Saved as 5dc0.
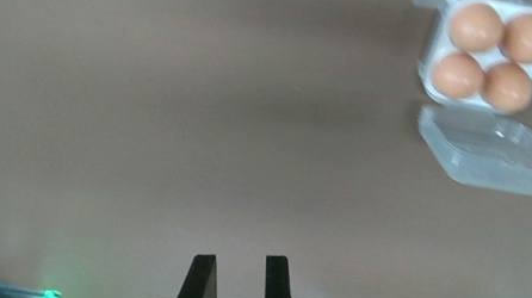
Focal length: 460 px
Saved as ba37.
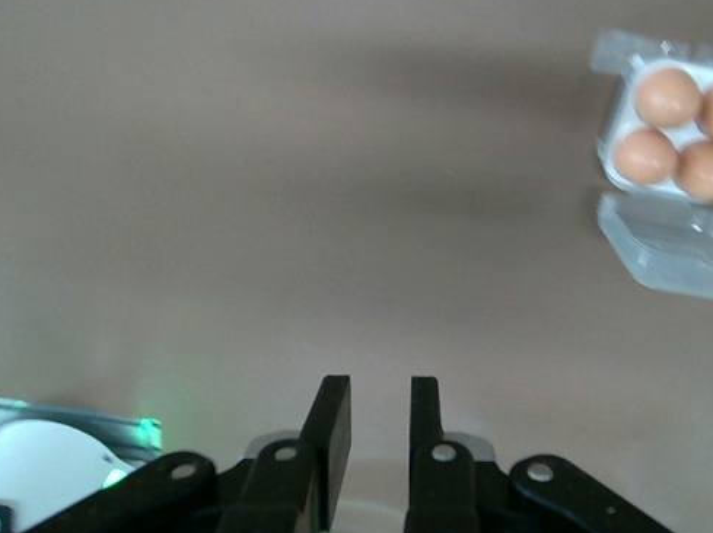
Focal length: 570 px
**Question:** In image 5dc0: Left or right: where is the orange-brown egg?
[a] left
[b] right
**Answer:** [b]

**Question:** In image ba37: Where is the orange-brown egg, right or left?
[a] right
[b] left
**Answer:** [a]

